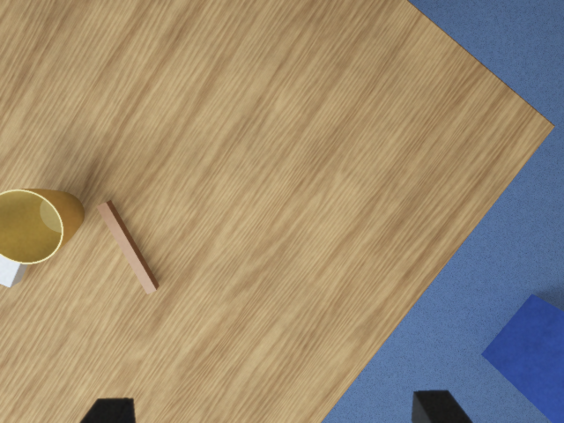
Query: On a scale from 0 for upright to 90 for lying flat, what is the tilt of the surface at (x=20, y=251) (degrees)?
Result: 7
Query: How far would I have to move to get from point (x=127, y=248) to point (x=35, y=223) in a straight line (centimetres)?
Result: 8.2
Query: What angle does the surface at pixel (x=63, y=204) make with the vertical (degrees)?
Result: 8
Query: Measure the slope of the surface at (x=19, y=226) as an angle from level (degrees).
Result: 79
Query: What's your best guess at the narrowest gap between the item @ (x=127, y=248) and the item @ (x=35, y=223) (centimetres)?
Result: 1.3
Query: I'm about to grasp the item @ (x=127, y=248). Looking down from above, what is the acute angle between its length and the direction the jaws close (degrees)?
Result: 66
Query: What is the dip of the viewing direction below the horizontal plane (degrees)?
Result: 78
